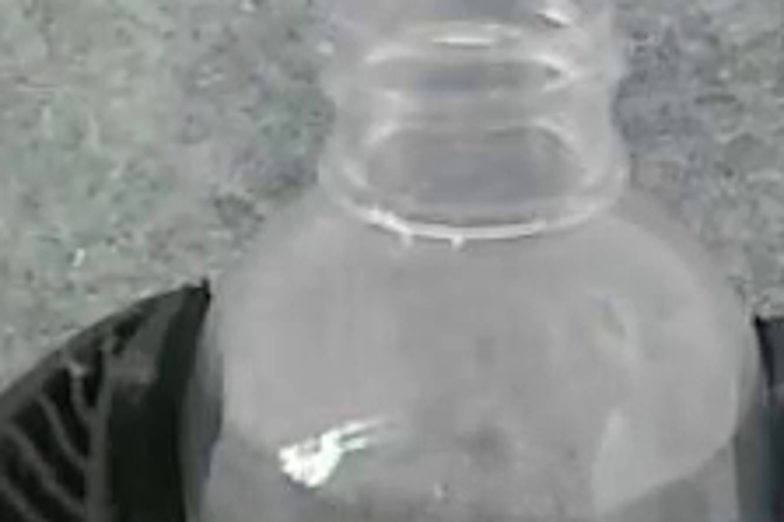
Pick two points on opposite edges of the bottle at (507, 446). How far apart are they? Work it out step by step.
Real size ≈ 4.5 cm
Edge pixels: (187, 446), (764, 446)
Size in the image = 764 − 187 = 577 px
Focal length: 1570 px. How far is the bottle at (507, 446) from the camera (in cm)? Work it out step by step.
Depth = focal length × real size ÷ size in the image = 1570 × 4.5 ÷ 577 = 12.2 cm
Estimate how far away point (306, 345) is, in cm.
12.3
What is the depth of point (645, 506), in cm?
11.8
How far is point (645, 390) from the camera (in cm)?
12.0
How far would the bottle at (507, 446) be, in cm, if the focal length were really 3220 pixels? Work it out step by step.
Depth = focal length × real size ÷ size in the image = 3220 × 4.5 ÷ 577 = 25.1 cm
